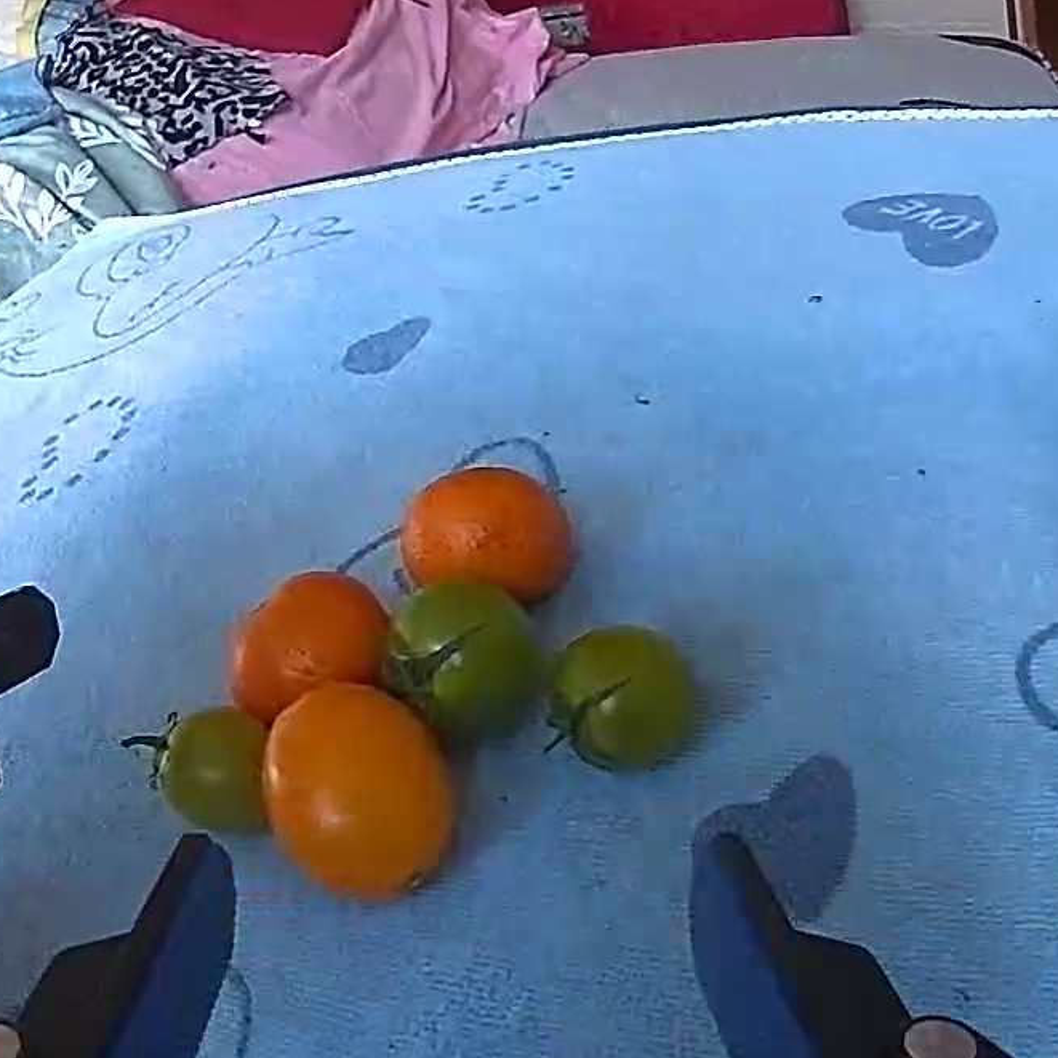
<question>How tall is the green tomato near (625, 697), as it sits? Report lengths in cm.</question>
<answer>I'd say 2.3cm.</answer>
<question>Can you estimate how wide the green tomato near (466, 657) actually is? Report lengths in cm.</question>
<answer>Around 3.1cm across.</answer>
